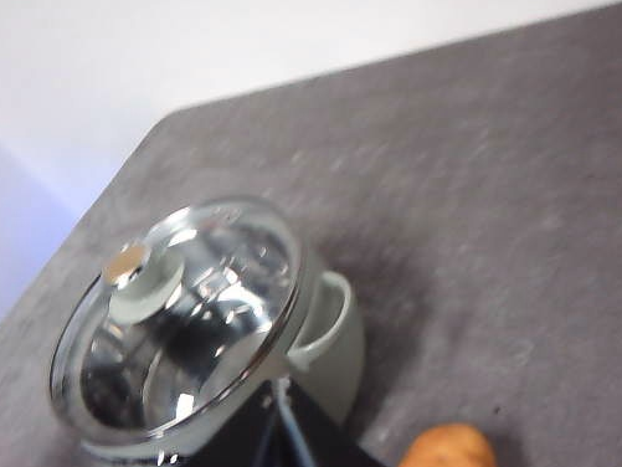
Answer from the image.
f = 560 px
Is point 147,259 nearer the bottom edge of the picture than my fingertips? No.
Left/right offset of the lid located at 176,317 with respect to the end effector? Left by 9.6 cm.
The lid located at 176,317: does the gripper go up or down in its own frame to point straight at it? Down.
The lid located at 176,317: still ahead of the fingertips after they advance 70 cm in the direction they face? No.
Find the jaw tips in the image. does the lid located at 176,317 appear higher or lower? Higher.
